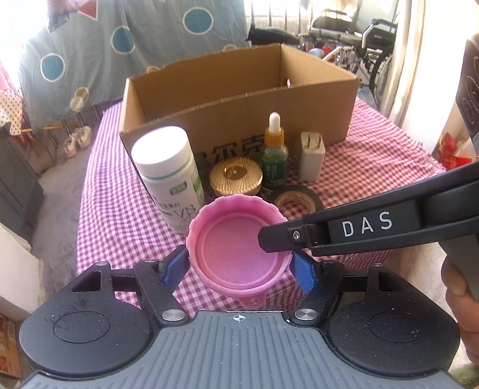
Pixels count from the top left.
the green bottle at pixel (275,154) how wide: About 2.5cm
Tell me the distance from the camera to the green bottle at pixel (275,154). About 22.1cm
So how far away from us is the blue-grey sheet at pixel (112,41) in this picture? About 98.8cm
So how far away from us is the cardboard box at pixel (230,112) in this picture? About 21.3cm
